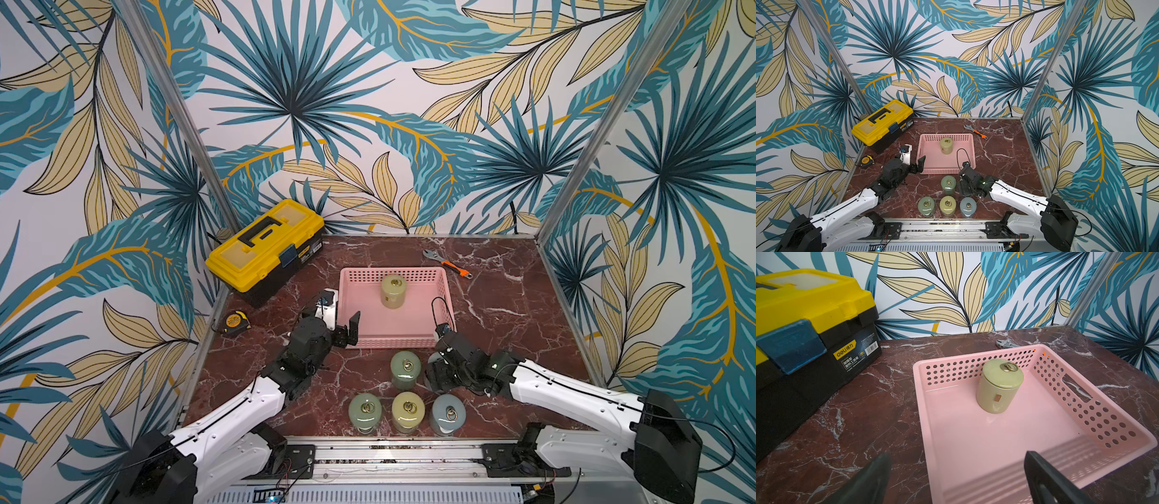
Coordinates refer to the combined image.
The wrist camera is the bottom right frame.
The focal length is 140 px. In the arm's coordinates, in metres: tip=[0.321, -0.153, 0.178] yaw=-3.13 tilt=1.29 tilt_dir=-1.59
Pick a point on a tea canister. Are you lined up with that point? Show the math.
Tea canister: pixel (997, 389)
Where the gripper would land if it went straight down: (944, 500)
Gap right in the picture ≈ 0.085 m
Gap up in the picture ≈ 0.140 m
Picture right, in the arm's axes = (cos(yaw), sin(yaw)) = (cos(-3.13), sin(-3.13)) = (-1.000, -0.012)
Picture up, in the arm's axes = (-sin(yaw), cos(yaw)) = (0.012, -1.000)
Move = gap right × picture right + gap up × picture up = 0.085 × (-1.000, -0.012) + 0.140 × (0.012, -1.000) = (-0.083, -0.141) m
Goal = tip + move = (0.321, -0.153) + (-0.083, -0.141) = (0.238, -0.294) m
Length of the move = √((-0.083)² + (-0.141)²) = 0.164 m
Lined up (within 0.02 m)? 0.164 ≥ 0.02, so no
